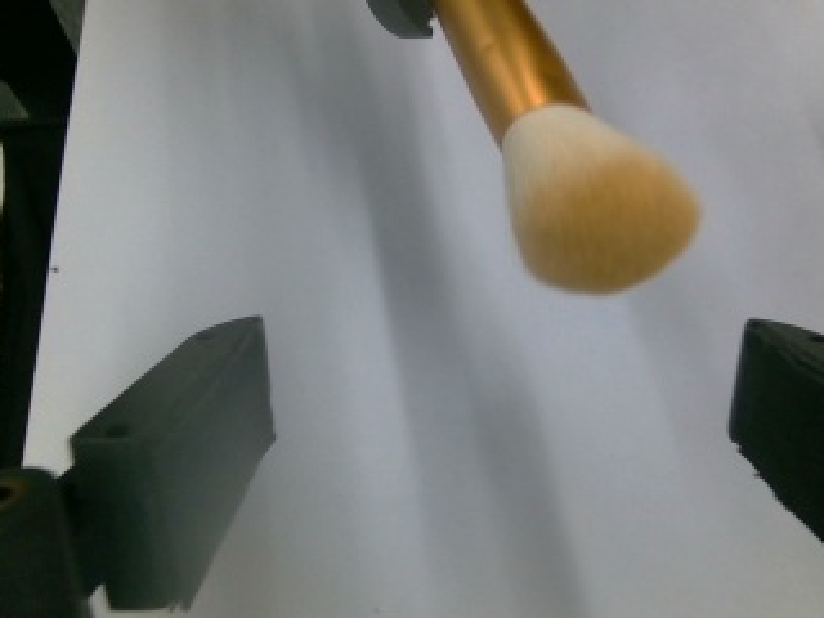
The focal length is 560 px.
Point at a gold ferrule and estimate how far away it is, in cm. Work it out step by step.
Location: (516, 73)
Edge pixels: (464, 76), (544, 36)
Span in pixels = sqrt((544 - 464)^2 + (76 - 36)^2) = 89 px
Physical span ≈ 1.7 cm
Distance from the camera = focal length * physical span / span in pixels = 560 * 1.7 / 89 = 10.7 cm
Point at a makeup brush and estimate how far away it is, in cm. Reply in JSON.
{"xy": [601, 199], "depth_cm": 8.7}
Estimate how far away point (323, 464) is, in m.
0.172
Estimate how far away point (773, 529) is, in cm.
17.0
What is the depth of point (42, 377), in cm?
17.5
